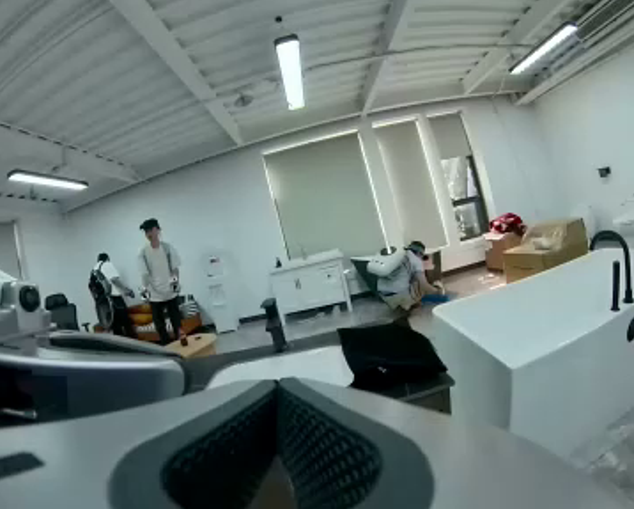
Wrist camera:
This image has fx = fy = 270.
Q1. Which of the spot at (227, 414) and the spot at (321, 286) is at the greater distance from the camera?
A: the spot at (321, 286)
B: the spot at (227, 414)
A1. A: the spot at (321, 286)

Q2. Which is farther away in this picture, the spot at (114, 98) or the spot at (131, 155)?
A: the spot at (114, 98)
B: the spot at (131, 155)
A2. B: the spot at (131, 155)

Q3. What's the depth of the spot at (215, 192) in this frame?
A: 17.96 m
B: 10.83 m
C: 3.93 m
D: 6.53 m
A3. C: 3.93 m

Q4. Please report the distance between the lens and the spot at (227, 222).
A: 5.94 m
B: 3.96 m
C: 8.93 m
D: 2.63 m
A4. B: 3.96 m

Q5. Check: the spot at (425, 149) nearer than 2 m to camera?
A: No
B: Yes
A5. A: No

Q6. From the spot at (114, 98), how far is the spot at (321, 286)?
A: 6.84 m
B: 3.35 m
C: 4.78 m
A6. B: 3.35 m

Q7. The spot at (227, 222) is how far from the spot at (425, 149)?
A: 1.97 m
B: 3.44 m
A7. B: 3.44 m

